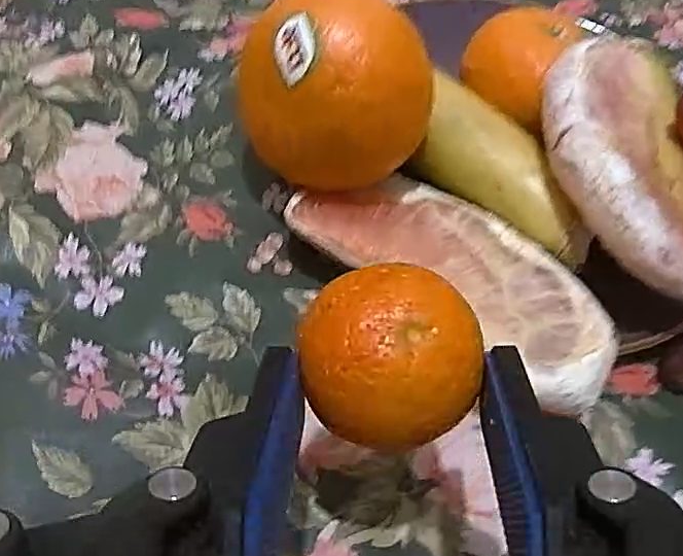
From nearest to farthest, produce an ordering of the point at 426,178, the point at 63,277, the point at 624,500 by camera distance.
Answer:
the point at 624,500
the point at 63,277
the point at 426,178

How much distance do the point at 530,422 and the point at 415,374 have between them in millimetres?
25

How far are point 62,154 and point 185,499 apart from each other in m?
0.181

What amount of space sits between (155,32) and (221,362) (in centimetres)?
18.3

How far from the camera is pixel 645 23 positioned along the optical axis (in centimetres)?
32.5

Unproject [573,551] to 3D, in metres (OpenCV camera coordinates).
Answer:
(0.027, 0.034, 0.069)

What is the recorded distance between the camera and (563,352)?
16.2 cm

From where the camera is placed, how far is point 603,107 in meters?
0.191

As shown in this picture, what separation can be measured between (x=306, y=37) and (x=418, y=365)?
0.352ft

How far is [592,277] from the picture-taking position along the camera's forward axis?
0.690ft

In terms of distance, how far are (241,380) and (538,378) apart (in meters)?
0.087

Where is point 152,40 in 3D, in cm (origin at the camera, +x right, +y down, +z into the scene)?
(-9.3, -11.2, 28.1)

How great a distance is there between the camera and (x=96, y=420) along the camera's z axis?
0.554 ft

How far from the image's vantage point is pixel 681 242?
0.565 ft

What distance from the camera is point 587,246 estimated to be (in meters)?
0.198

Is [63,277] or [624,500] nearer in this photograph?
[624,500]

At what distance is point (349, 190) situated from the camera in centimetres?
20.7

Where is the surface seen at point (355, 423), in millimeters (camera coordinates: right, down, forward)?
(2, 27, 115)

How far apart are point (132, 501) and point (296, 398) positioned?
4.0 cm

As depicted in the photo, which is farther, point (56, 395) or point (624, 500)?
point (56, 395)

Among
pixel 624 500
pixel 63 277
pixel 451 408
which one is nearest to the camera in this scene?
pixel 624 500

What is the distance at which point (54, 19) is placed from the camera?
0.291 m
